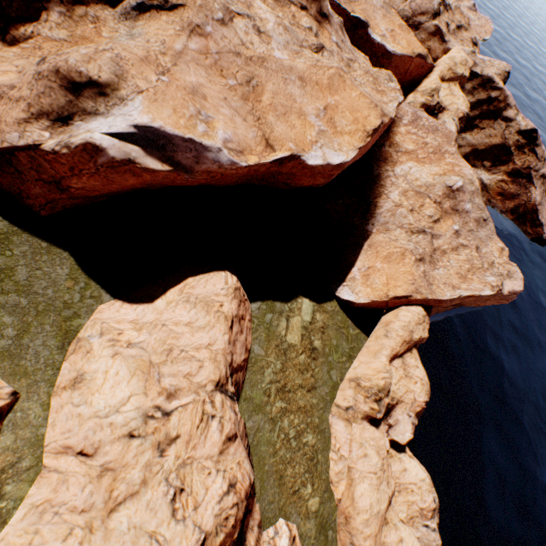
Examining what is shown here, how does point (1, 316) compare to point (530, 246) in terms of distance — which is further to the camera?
point (530, 246)

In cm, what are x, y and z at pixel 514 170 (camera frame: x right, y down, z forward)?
(4524, -1930, 5125)

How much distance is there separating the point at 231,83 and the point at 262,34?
679 cm

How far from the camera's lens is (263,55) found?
2077 centimetres

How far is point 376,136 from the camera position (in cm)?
2312

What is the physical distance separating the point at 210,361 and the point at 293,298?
10.4m

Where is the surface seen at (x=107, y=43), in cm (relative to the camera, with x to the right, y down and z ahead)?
(-824, -1137, 1355)

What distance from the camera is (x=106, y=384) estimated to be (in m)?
12.2

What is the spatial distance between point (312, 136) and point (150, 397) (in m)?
19.4

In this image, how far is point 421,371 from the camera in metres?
24.7

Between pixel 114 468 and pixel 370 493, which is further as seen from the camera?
pixel 370 493

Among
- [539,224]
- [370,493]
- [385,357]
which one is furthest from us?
[539,224]

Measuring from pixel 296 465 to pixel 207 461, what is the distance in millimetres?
8828

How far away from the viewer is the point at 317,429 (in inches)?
811

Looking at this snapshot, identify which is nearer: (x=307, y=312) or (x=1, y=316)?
(x=1, y=316)

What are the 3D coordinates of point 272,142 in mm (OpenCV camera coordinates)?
(-28, -8392, 17609)

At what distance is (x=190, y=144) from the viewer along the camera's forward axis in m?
14.4

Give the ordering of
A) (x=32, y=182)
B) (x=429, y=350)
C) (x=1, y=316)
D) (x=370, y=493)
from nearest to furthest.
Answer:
(x=1, y=316) → (x=32, y=182) → (x=370, y=493) → (x=429, y=350)

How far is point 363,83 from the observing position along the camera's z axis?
94.3 feet

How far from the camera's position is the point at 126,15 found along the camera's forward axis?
1670cm

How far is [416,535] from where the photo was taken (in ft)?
73.0

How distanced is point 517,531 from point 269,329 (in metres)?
33.3

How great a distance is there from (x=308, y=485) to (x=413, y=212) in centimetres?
2874
